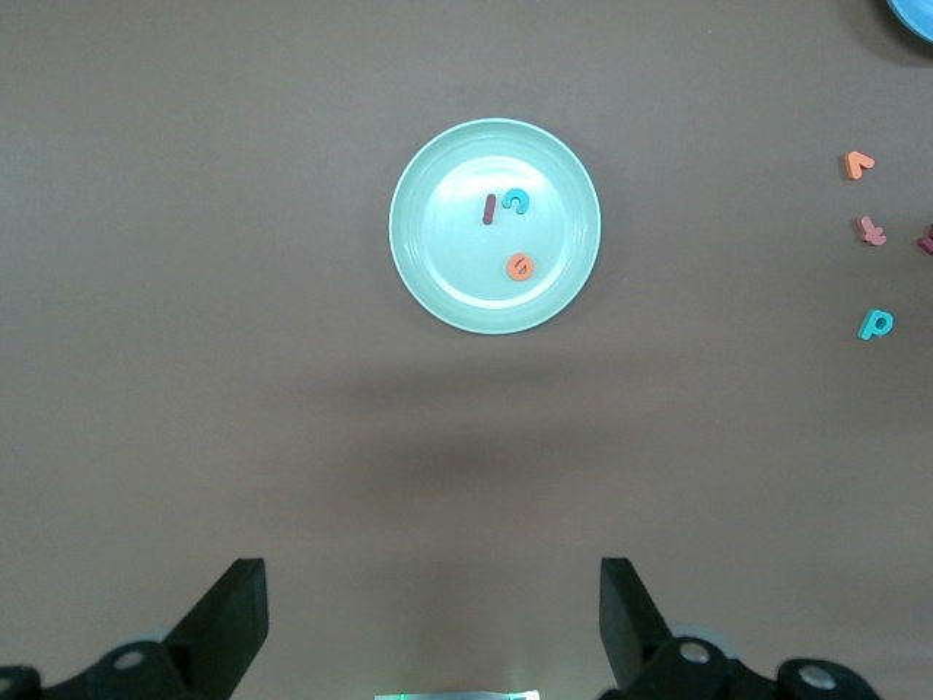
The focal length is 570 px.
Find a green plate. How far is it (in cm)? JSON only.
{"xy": [458, 232], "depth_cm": 54.3}
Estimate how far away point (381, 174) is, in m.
0.540
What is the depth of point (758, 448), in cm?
59.3
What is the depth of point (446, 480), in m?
0.605
